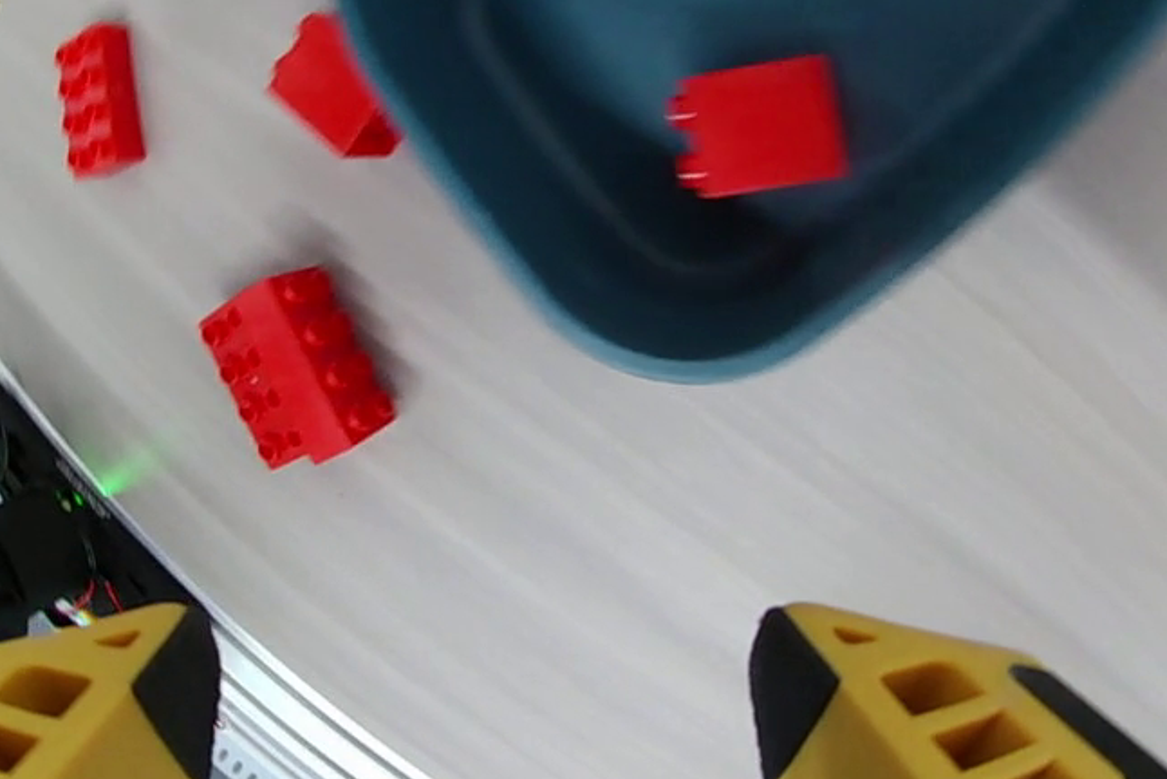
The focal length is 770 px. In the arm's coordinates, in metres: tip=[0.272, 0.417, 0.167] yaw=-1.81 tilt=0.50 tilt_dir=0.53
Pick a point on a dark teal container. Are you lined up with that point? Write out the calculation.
Dark teal container: at (629, 319)
Going straight down, the gripper lands at: (682, 379)
Error right in the picture ≈ -0.009 m
Error up in the picture ≈ 0.027 m
Picture right, in the arm's axes = (cos(yaw), sin(yaw)) = (cos(-1.81), sin(-1.81)) = (-0.237, -0.972)
Picture up, in the arm's axes = (-sin(yaw), cos(yaw)) = (0.972, -0.237)
Move = error right · picture right + error up · picture up = -0.009 · (-0.237, -0.972) + 0.027 · (0.972, -0.237) = (0.028, 0.002) m
Target = tip + move = (0.272, 0.417) + (0.028, 0.002) = (0.300, 0.419) m
Length of the move = √(0.028² + 0.002²) = 0.028 m
Lined up (within 0.02 m)? 0.028 ≥ 0.02, so no
